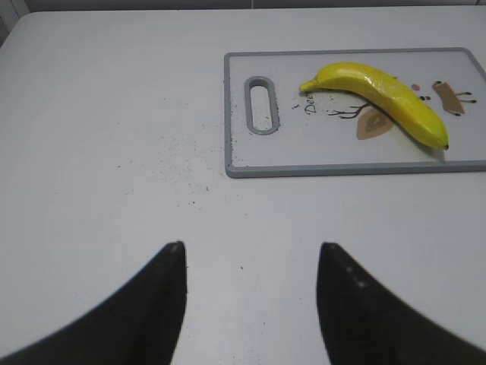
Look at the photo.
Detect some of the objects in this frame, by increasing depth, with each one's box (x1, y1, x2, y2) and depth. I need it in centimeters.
1. gray cutting board: [225, 48, 486, 177], 44.6 cm
2. yellow banana: [300, 62, 449, 150], 44.8 cm

